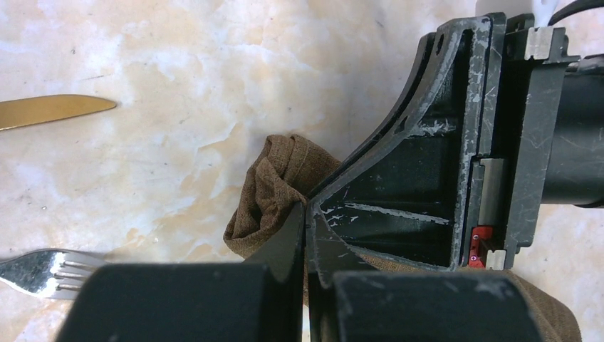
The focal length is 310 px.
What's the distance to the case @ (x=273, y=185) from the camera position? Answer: Roughly 156 mm.
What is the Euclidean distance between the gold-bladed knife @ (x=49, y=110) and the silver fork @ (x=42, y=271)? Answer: Roughly 78 mm.
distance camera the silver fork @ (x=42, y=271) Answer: Roughly 148 mm.
